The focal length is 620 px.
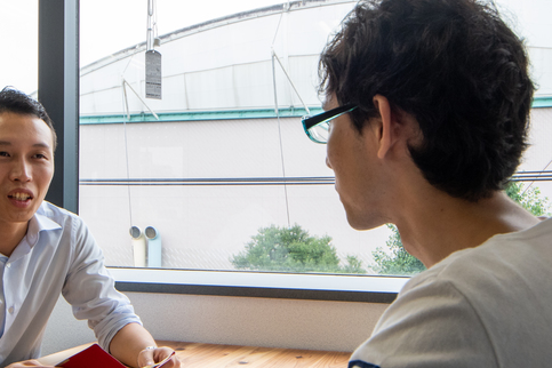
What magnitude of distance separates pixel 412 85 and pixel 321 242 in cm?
164

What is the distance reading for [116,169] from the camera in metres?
2.62

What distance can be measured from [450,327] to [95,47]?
2.43m

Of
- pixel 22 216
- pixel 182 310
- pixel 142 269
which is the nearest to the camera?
pixel 22 216

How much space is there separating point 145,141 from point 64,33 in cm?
53

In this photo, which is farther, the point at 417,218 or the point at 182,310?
the point at 182,310

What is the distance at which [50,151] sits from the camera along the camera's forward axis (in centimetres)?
181

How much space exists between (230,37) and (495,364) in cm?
218

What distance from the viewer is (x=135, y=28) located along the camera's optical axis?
263 cm

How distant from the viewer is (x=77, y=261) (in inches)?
75.5

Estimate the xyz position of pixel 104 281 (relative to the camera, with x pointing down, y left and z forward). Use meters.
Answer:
(0.31, 0.53, 1.90)

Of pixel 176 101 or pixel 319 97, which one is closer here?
pixel 319 97

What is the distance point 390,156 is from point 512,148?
0.15 m

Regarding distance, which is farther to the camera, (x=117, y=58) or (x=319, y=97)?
(x=117, y=58)

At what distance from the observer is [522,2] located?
7.20 ft

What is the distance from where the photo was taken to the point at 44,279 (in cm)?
184

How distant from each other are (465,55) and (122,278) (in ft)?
5.94

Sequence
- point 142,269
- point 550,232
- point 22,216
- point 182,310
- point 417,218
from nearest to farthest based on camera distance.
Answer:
1. point 550,232
2. point 417,218
3. point 22,216
4. point 182,310
5. point 142,269

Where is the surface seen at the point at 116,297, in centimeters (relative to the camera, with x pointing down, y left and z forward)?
(36, 50, 190)

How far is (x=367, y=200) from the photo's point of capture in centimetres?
83

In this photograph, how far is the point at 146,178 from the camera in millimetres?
2583

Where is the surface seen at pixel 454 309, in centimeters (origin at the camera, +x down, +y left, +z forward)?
(11, -16, 54)

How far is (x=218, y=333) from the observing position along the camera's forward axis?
2.07m
